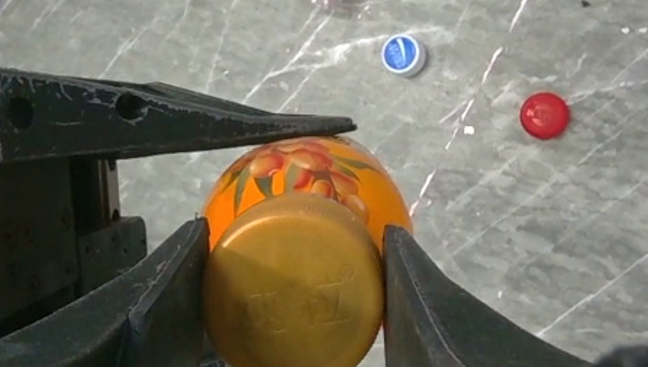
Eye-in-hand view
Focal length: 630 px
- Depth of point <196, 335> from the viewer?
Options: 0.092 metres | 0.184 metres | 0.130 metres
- 0.130 metres
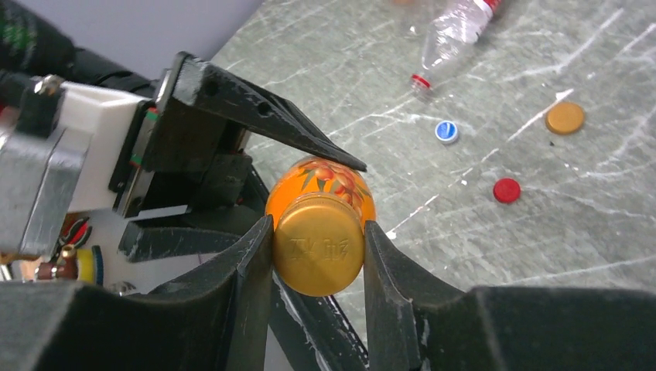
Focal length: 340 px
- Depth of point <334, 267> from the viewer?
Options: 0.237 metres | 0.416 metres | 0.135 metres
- 0.135 metres
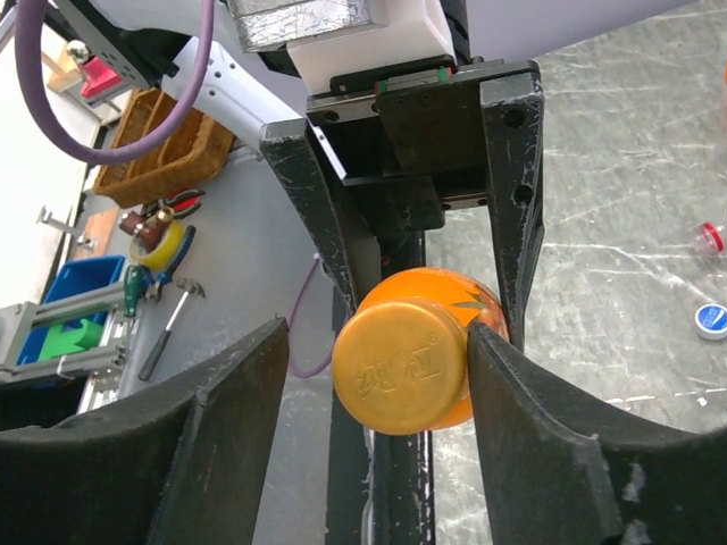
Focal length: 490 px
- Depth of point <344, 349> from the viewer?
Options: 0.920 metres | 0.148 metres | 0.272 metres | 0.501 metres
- 0.148 metres
